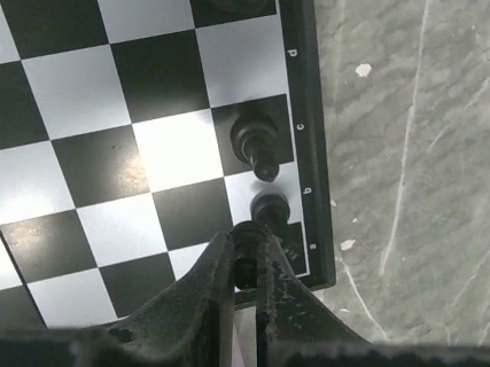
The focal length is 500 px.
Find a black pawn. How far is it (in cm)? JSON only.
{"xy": [253, 129], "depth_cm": 20.2}
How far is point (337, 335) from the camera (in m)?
0.08
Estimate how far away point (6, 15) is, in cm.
16.8
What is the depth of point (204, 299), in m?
0.09
